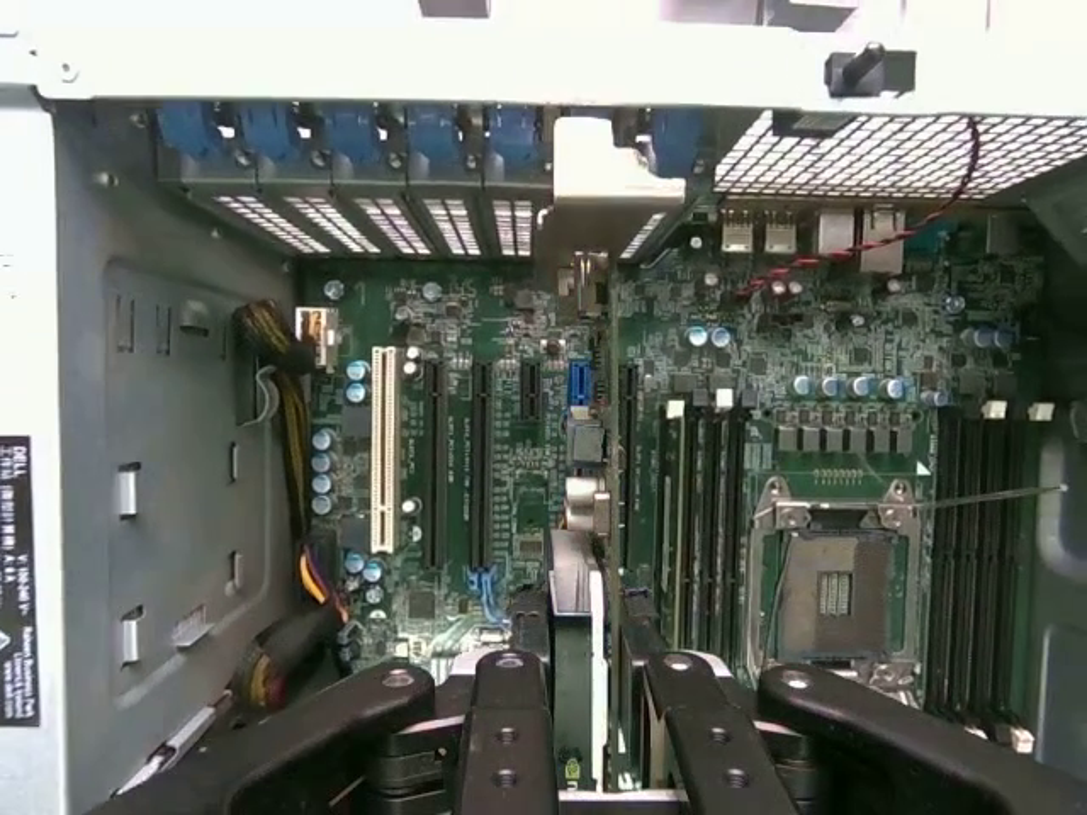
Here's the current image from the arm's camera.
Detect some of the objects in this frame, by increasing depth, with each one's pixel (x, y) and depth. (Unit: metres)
blue plastic latch: [189, 128], 0.165 m
blue plastic latch: [269, 129], 0.165 m
blue plastic latch: [432, 129], 0.166 m
blue plastic latch: [350, 133], 0.166 m
blue plastic latch: [675, 134], 0.167 m
blue plastic latch: [512, 128], 0.167 m
white PCI slot: [386, 408], 0.276 m
black RAM slot: [530, 372], 0.281 m
black RAM slot: [433, 518], 0.281 m
black RAM slot: [481, 382], 0.282 m
black RAM slot: [629, 374], 0.284 m
green computer motherboard: [785, 447], 0.287 m
black RAM slot: [670, 474], 0.288 m
black RAM slot: [1019, 440], 0.290 m
black RAM slot: [710, 488], 0.290 m
black RAM slot: [970, 457], 0.291 m
black RAM slot: [994, 462], 0.291 m
black RAM slot: [731, 523], 0.291 m
black RAM slot: [687, 586], 0.292 m
black RAM slot: [941, 625], 0.296 m

